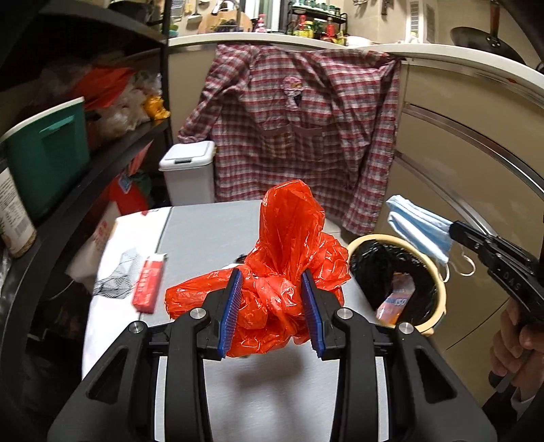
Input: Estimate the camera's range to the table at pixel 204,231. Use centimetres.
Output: 42.6 centimetres
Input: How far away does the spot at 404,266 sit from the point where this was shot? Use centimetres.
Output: 47.3 centimetres
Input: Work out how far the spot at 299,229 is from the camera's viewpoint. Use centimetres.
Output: 11.5 centimetres
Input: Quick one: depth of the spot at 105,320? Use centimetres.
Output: 23.1 centimetres
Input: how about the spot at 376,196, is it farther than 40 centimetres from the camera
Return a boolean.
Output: true
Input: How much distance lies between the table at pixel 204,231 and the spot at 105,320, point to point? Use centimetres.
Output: 27.2 centimetres
